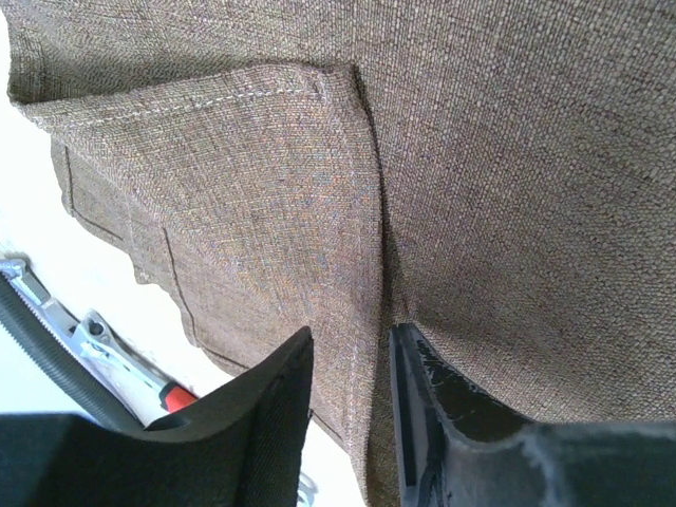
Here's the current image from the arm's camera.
Question: Which of pixel 669,156 and pixel 355,139 is the camera farther from?
Answer: Pixel 355,139

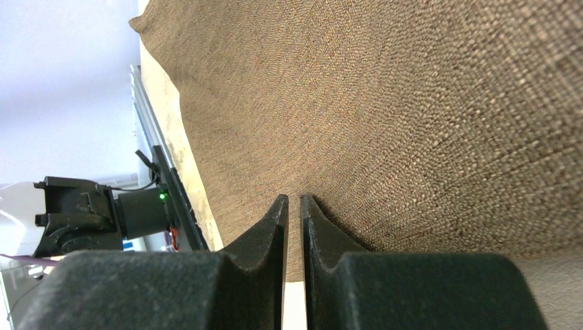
Question: Which of pixel 408,156 and pixel 72,231 is the camera farther from?
Answer: Pixel 72,231

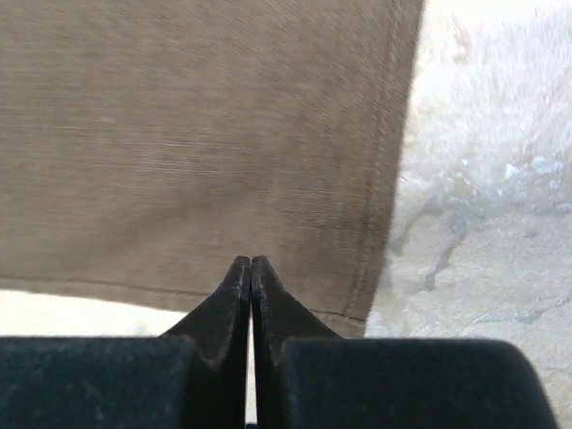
Question: Which of pixel 137,38 and pixel 79,246 is the camera farther from?
Answer: Pixel 79,246

